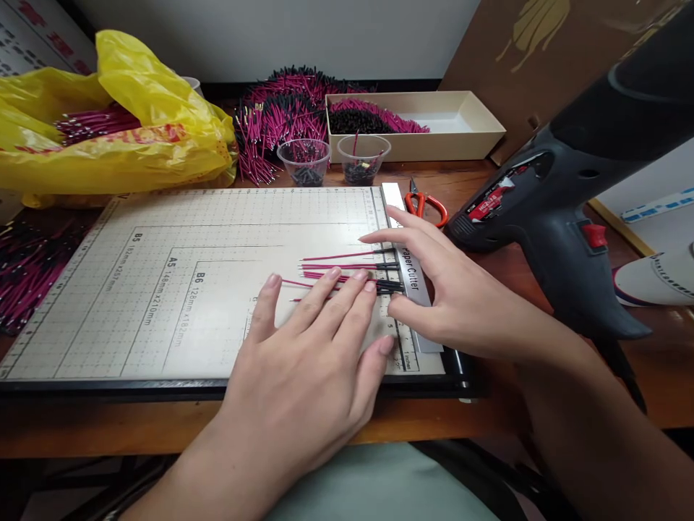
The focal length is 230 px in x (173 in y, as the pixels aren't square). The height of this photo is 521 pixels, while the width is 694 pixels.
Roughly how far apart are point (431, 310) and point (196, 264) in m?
0.199

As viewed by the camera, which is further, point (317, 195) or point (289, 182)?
point (289, 182)

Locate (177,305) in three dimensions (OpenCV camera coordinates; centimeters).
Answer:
(-14.1, 4.9, 17.7)

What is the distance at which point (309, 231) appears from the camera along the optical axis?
0.222 meters

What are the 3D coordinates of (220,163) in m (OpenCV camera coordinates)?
(-0.142, -0.144, 0.244)

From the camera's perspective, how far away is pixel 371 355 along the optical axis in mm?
146

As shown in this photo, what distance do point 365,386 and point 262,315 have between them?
83 mm

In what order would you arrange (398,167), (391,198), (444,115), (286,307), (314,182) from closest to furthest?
(286,307) → (391,198) → (314,182) → (398,167) → (444,115)

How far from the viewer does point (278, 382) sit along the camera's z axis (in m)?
0.121

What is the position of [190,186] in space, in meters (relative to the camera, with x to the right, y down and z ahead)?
(-0.201, -0.126, 0.278)

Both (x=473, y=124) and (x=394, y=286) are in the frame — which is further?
(x=473, y=124)

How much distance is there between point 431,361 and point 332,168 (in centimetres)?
34.4

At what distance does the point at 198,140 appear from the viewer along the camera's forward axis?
206mm

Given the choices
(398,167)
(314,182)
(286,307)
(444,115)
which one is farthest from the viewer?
(444,115)

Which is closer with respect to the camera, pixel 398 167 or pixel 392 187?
pixel 392 187

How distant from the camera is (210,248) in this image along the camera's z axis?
0.206 m

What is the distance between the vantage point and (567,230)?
0.597ft

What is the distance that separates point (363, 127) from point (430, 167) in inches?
4.95

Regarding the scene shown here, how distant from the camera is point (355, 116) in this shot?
12.98 inches

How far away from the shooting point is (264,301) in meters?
0.145

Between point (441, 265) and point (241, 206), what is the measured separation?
21.1 cm

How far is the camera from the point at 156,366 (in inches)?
6.02

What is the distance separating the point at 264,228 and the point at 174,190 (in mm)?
136
